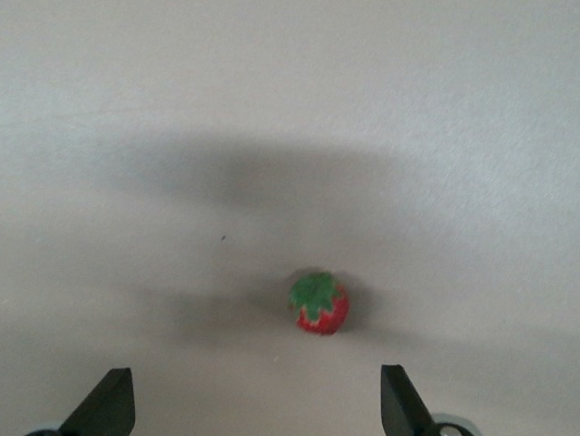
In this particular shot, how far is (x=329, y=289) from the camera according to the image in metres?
0.214

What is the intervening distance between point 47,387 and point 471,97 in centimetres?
31.8

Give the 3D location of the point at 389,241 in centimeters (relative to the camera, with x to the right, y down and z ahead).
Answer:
(5.4, 1.3, 22.9)

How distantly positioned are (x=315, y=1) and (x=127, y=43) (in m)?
0.110

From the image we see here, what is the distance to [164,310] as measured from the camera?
25.8cm

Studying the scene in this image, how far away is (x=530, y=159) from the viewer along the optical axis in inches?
8.36

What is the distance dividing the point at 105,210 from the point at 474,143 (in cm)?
21.6

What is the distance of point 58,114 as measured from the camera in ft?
0.840

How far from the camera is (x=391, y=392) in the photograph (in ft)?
0.436

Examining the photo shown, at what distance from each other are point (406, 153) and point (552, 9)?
0.312 feet

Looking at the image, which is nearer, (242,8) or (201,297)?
(242,8)

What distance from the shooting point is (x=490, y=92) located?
0.212 meters

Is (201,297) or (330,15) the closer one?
(330,15)

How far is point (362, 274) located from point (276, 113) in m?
0.100

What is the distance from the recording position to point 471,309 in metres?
0.226

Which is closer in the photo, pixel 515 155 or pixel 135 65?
pixel 515 155

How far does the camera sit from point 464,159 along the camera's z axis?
0.715 feet

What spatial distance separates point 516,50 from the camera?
20.8cm

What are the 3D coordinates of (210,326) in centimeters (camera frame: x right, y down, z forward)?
(-4.8, 6.6, 25.4)

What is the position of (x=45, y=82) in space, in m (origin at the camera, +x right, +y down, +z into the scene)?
(-0.150, -0.083, 0.255)

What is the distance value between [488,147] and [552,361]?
4.63 inches
